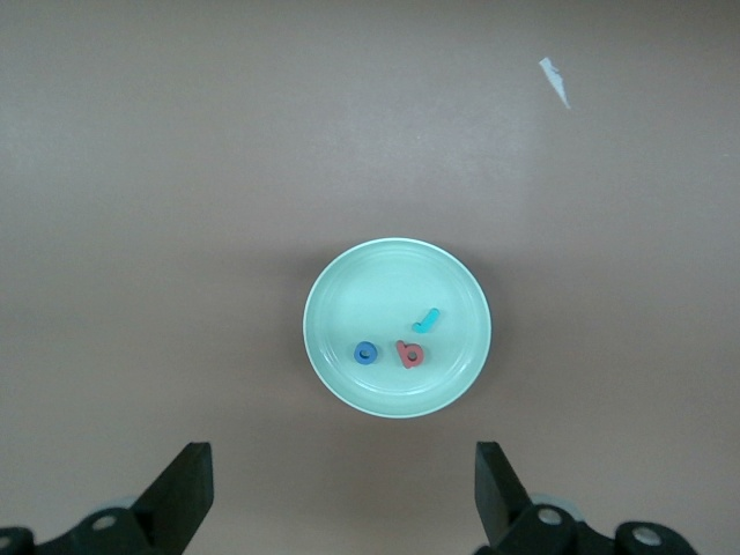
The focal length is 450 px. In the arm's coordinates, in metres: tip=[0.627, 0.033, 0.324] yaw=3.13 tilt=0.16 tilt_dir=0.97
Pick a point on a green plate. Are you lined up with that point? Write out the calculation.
Green plate: at (378, 288)
Going straight down, the gripper lands at: (391, 273)
Error right in the picture ≈ -0.014 m
Error up in the picture ≈ -0.016 m
Picture right, in the arm's axes = (cos(yaw), sin(yaw)) = (cos(3.13), sin(3.13)) = (-1.000, 0.012)
Picture up, in the arm's axes = (-sin(yaw), cos(yaw)) = (-0.012, -1.000)
Move = error right × picture right + error up × picture up = -0.014 × (-1.000, 0.012) + (-0.016) × (-0.012, -1.000) = (0.014, 0.016) m
Target = tip + move = (0.627, 0.033) + (0.014, 0.016) = (0.641, 0.049) m
Length of the move = √(0.014² + 0.016²) = 0.021 m
Lined up (within 0.02 m)? 0.021 ≥ 0.02, so no
